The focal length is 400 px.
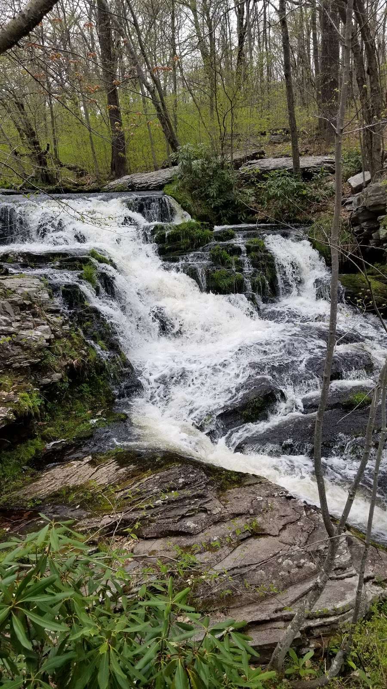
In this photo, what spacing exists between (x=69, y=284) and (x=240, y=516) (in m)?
5.28

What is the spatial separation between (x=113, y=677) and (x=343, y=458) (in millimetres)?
4128

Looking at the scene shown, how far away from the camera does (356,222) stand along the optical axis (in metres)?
9.14

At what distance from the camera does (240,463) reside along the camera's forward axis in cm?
487

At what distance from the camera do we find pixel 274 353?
6.98 m

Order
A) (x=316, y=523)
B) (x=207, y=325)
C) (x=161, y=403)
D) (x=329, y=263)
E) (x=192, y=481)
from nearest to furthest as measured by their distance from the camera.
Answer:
(x=316, y=523), (x=192, y=481), (x=161, y=403), (x=207, y=325), (x=329, y=263)

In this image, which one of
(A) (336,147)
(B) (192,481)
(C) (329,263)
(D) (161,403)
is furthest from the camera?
(C) (329,263)

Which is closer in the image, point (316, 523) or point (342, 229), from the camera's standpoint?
point (316, 523)

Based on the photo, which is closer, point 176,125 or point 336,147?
point 336,147

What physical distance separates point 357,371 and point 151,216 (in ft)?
23.5

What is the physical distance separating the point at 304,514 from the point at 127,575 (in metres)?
2.21

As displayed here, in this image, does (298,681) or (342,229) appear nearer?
(298,681)

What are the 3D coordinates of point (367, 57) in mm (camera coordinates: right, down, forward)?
(3693, -6094, 8484)

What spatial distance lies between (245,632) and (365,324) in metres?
6.95

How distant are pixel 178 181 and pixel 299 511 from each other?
35.0ft

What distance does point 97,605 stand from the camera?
1.69 meters

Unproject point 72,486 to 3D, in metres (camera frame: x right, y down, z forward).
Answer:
(-1.27, 1.48, 4.18)

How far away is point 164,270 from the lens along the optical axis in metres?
9.34

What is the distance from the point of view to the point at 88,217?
371cm

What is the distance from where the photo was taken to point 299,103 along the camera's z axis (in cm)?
1839

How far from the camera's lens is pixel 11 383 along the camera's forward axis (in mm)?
5223

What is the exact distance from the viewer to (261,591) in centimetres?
276

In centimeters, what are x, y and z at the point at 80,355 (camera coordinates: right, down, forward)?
(-178, 17, 628)
